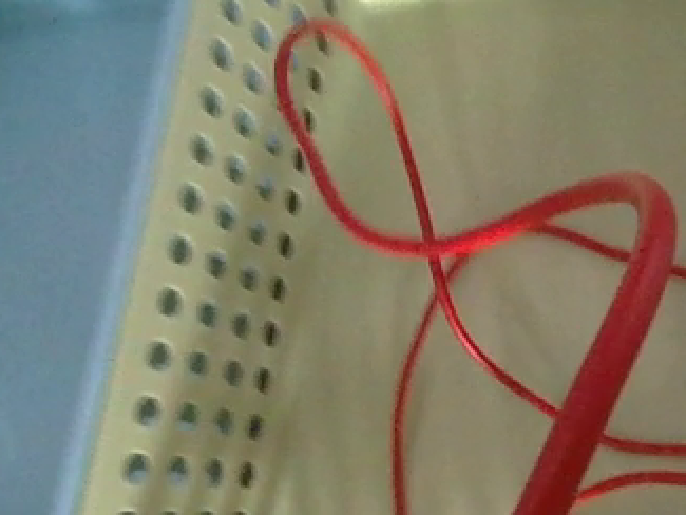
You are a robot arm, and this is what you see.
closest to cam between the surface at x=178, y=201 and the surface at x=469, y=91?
the surface at x=178, y=201
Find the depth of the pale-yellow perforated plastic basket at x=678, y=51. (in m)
0.253 m
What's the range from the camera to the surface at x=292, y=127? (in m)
0.279 m
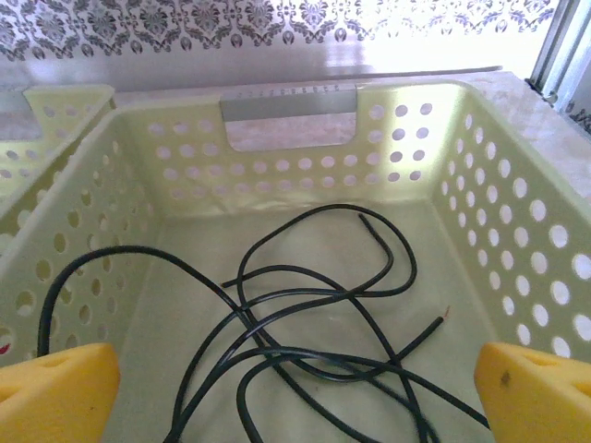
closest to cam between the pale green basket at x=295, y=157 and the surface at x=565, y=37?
the pale green basket at x=295, y=157
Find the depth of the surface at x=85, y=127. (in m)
0.194 m
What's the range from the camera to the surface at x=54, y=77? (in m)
0.441 m
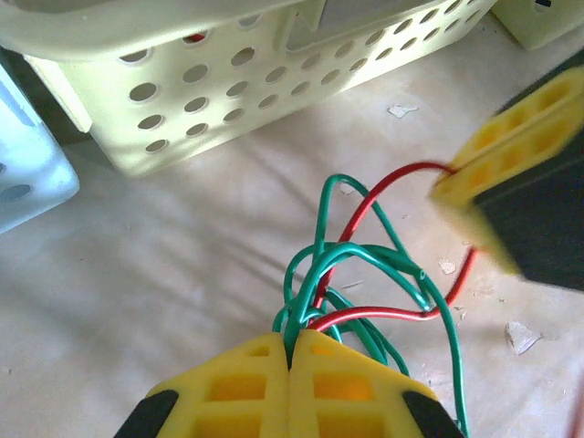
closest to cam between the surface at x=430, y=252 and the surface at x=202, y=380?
the surface at x=202, y=380
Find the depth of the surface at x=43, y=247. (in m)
0.125 m
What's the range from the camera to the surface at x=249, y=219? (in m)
0.143 m
